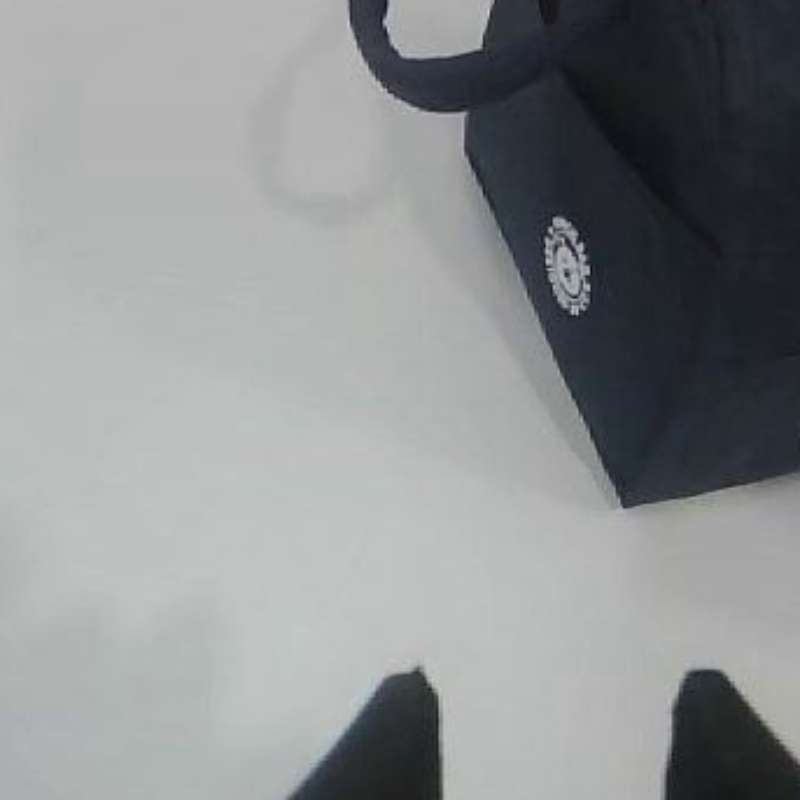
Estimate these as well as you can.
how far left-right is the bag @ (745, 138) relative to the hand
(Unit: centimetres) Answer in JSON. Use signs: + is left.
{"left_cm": -5}

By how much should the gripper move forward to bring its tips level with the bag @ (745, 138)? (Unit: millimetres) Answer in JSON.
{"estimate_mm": 225}

